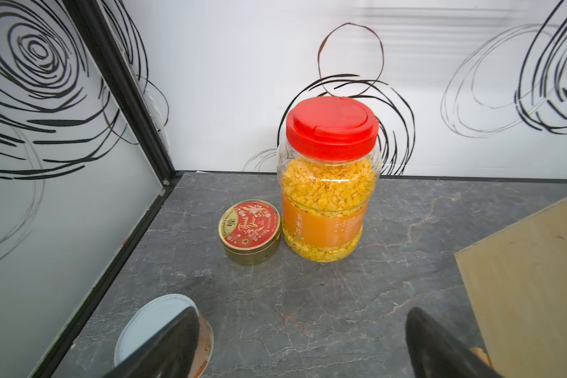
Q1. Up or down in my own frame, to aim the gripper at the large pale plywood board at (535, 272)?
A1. In the end effector's frame, pointing straight at the large pale plywood board at (535, 272) requires the gripper to move down.

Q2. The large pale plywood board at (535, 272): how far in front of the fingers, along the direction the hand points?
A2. The fingertips would draw even with the large pale plywood board at (535, 272) after a forward move of 0.092 meters.

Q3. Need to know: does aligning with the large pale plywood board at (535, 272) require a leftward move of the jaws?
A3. Nope.

